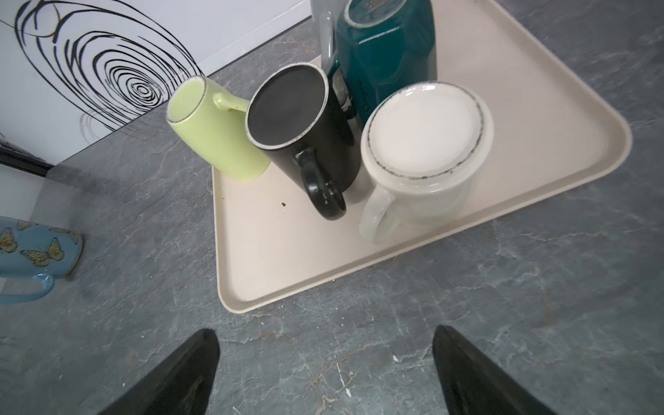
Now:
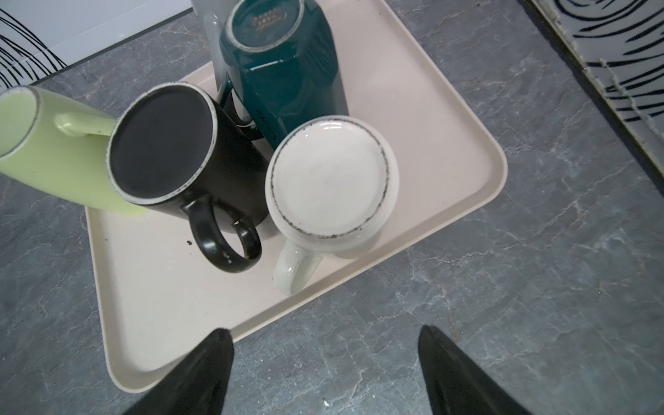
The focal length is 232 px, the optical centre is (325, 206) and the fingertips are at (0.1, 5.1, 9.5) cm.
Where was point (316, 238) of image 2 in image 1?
[407, 180]
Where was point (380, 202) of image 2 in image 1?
[473, 149]
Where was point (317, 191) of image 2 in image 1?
[410, 140]
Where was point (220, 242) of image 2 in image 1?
[320, 186]
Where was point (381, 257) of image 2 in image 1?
[462, 225]
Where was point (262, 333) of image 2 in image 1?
[338, 285]
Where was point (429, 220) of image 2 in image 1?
[522, 195]
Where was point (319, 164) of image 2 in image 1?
[413, 119]
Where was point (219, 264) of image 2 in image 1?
[318, 204]
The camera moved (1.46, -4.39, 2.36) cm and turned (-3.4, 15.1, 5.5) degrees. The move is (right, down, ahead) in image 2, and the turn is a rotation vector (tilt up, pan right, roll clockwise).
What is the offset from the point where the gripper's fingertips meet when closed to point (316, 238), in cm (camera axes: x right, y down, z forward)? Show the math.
Same point in image 1: (407, 180)
Lens distortion: small
Without the rotation = (407, 180) rotated by (3.4, -15.1, -5.5) degrees = (340, 163)
Shift in y = 163 - 238 = -75 px
Pixels from centre = 163 - 206 = -43 px
Depth = (focal length × move down - pixels from centre × move ahead) / shift = (232 × (-4.39) - (-43) × 2.36) / (-75) = (-1018.48 - (-101.48)) / (-75) = -917 / (-75) = 12.2 cm
Right of the camera = (x - centre x) × depth / focal length = (316 - 325) × 12.2 / 232 = -0.5 cm
Down from the camera = (y - centre y) × depth / focal length = (238 - 206) × 12.2 / 232 = 1.7 cm
From the fingertips = (right, down, depth) - fingertips = (-0.5, 1.7, 12.2) - (0.1, 5.1, 9.5) = (-0.6, -3.4, 2.7) cm
Between the fingers? no
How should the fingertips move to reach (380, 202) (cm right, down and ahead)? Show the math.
Same point in image 1: (473, 149)
Lens distortion: small
Without the rotation = (473, 149) rotated by (3.4, -15.1, -5.5) degrees = (394, 132)
Shift in y = 132 - 202 = -70 px
Pixels from centre = 132 - 206 = -74 px
Depth = (focal length × move down - pixels from centre × move ahead) / shift = (232 × (-4.39) - (-74) × 2.36) / (-70) = (-1018.48 - (-174.64)) / (-70) = -843.84 / (-70) = 12.1 cm
Right of the camera = (x - centre x) × depth / focal length = (380 - 325) × 12.1 / 232 = 2.9 cm
Down from the camera = (y - centre y) × depth / focal length = (202 - 206) × 12.1 / 232 = -0.2 cm
From the fingertips = (right, down, depth) - fingertips = (2.9, -0.2, 12.1) - (0.1, 5.1, 9.5) = (2.8, -5.3, 2.6) cm
Between the fingers? no
